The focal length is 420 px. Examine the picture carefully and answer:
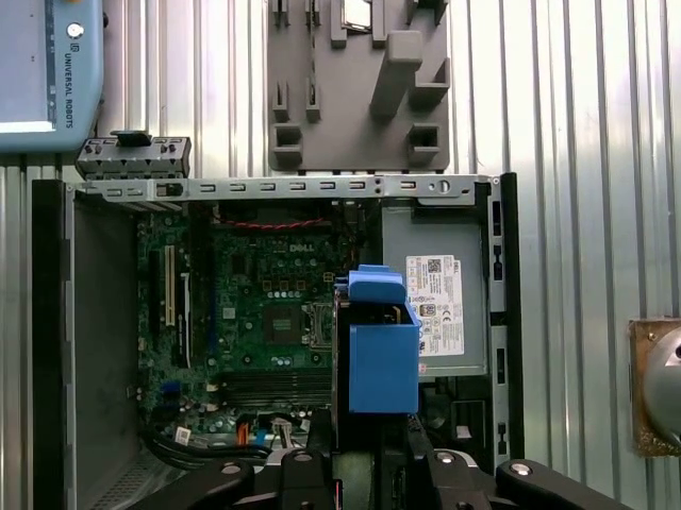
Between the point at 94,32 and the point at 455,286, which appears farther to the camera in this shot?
the point at 94,32

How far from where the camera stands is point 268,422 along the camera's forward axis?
0.440 metres

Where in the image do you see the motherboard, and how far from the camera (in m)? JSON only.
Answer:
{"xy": [266, 309], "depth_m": 0.458}

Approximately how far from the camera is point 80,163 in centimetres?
34.5

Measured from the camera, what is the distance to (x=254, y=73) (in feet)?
1.585

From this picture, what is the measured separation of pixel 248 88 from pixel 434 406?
0.420 meters

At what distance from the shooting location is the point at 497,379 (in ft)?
1.038

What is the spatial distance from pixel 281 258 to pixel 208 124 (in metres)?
0.177

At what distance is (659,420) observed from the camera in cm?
46.5

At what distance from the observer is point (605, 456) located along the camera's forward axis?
19.06 inches

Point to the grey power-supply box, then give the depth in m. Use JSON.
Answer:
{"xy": [436, 302], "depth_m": 0.325}

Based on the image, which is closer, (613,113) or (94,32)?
(94,32)

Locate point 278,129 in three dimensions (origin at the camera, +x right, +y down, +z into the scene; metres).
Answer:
(-0.065, -0.137, 0.441)

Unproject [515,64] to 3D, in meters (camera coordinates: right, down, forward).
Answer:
(0.207, -0.232, 0.494)

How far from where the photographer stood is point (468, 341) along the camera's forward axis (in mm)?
325

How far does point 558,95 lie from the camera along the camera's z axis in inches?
19.45

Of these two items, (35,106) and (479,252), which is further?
(35,106)

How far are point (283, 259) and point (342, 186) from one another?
173mm

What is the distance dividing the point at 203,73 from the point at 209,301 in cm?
26.2
